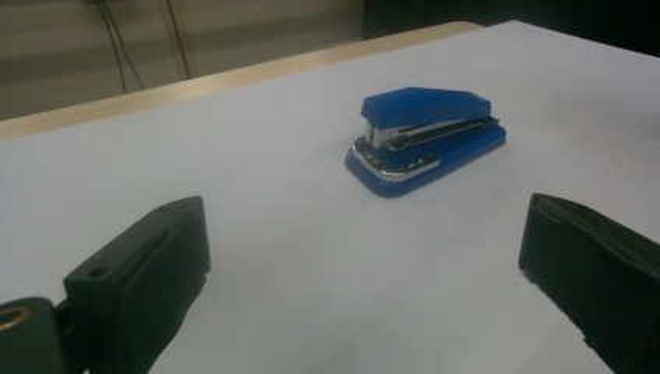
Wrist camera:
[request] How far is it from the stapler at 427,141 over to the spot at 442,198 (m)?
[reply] 0.043 meters
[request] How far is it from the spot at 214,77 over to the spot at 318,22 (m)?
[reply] 1.339 meters
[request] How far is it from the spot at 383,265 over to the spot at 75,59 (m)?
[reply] 1.364 meters
